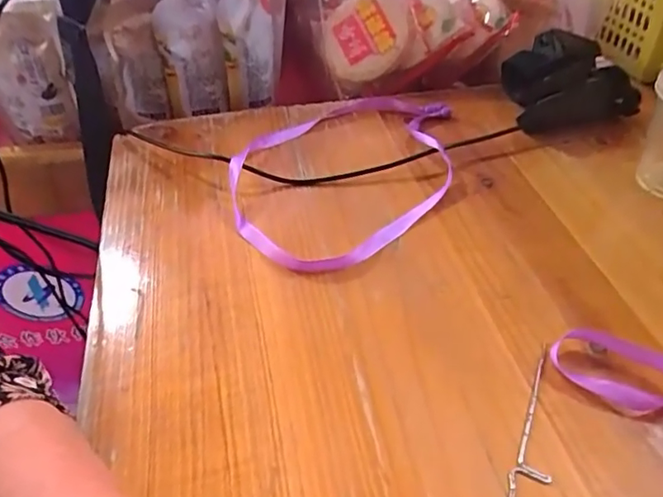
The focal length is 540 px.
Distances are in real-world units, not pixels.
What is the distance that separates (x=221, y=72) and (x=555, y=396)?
0.397m

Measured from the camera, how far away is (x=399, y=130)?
0.463 m

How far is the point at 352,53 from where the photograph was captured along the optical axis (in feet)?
1.686

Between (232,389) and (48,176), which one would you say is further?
(48,176)

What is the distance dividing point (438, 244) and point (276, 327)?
118mm

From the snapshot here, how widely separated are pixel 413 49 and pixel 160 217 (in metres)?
0.266

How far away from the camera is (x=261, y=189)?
1.301ft

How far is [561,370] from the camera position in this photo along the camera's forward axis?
0.279m

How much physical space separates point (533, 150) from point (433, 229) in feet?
0.464

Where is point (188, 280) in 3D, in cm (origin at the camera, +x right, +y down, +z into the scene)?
(-8.8, 2.0, 33.6)

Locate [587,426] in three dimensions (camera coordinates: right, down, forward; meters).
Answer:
(0.123, 0.086, 0.260)

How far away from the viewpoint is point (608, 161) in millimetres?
425

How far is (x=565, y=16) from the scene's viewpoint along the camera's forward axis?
1.885ft

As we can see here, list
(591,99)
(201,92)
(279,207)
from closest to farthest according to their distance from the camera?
(279,207)
(591,99)
(201,92)

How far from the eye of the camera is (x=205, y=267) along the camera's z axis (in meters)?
0.343

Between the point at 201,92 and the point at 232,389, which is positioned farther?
the point at 201,92

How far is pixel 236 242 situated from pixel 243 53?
0.722 ft

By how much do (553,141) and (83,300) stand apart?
512mm

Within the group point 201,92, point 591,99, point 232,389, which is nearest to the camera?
point 232,389

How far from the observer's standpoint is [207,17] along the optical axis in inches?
18.34

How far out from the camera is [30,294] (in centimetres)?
59.5

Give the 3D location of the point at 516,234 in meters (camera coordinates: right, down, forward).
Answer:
(0.121, -0.009, 0.354)
